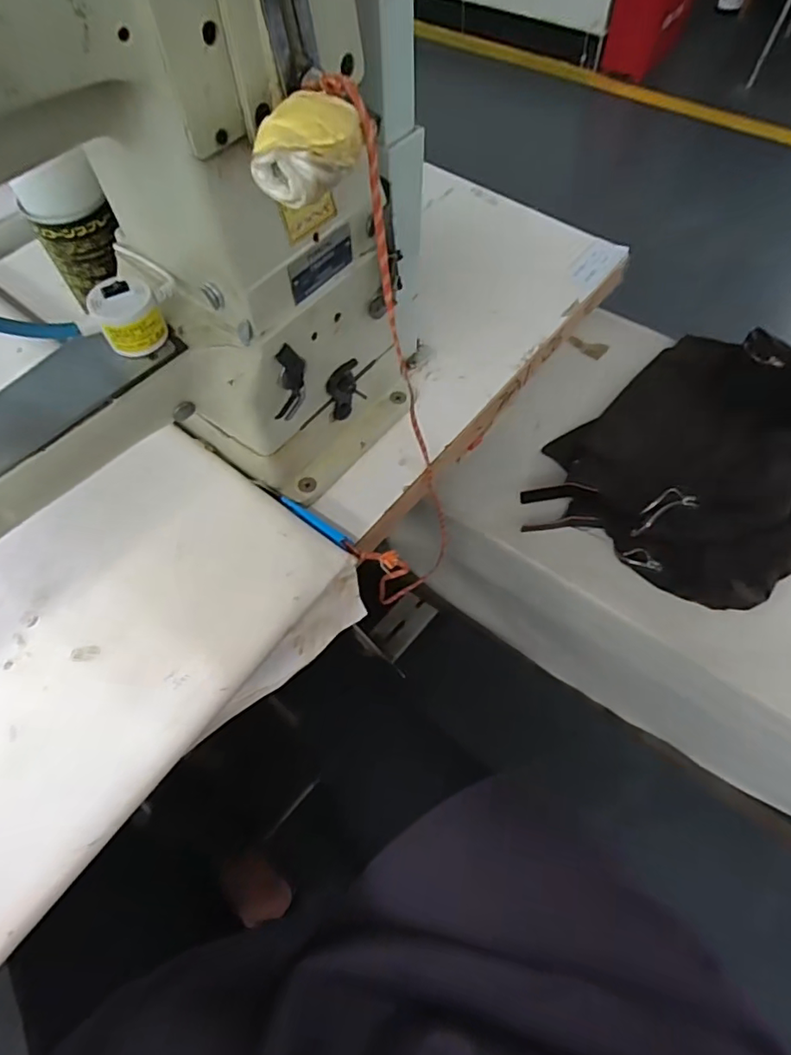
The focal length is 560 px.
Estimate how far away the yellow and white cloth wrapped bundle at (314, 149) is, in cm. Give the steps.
Opposite edges: (348, 102), (261, 191)
Actual size ≈ 5.3 cm
Size in pixels = √((348 - 261)² + (191 - 102)²) = 124 px
Depth = focal length × actual size / size in pixels = 560 × 5.3 / 124 = 23.9 cm
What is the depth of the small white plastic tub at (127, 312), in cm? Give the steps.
Opposite edges: (108, 279), (148, 355)
Actual size ≈ 5.1 cm
Size in pixels = √((148 - 108)² + (355 - 279)²) = 86 px
Depth = focal length × actual size / size in pixels = 560 × 5.1 / 86 = 33.2 cm
